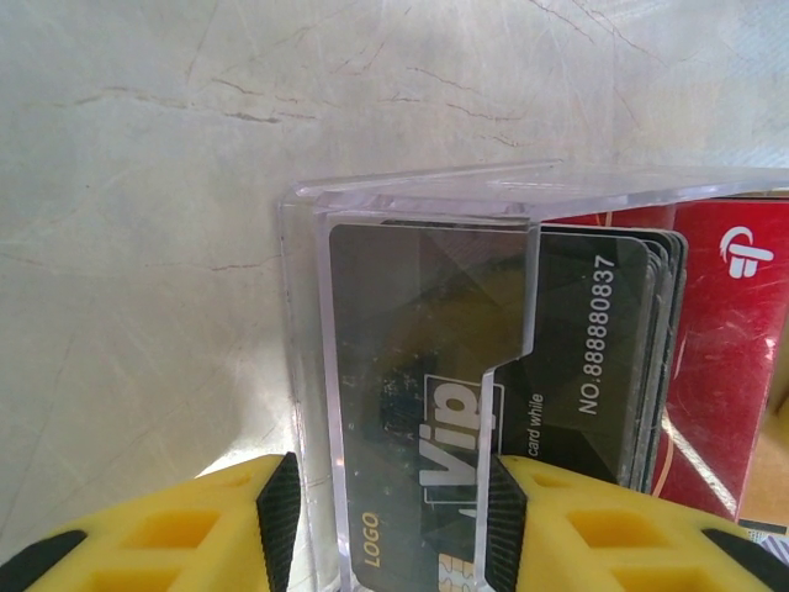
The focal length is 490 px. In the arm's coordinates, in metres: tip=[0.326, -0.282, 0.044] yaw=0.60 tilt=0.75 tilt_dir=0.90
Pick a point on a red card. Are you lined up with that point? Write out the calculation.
Red card: at (727, 347)
Spot straight below the gripper: (352, 454)
Offset right in the image ≈ 0.071 m
Offset up in the image ≈ 0.019 m
Image right, in the arm's axes = (cos(yaw), sin(yaw)) = (cos(0.60), sin(0.60)) = (0.825, 0.565)
Image up, in the arm's axes = (-sin(yaw), cos(yaw)) = (-0.565, 0.825)
Move = offset right × image right + offset up × image up = 0.071 × (0.825, 0.565) + 0.019 × (-0.565, 0.825) = (0.048, 0.056) m
Target = tip + move = (0.326, -0.282) + (0.048, 0.056) = (0.374, -0.226) m
Length of the move = √(0.048² + 0.056²) = 0.074 m
Lined up (within 0.02 m)? 0.074 ≥ 0.02, so no
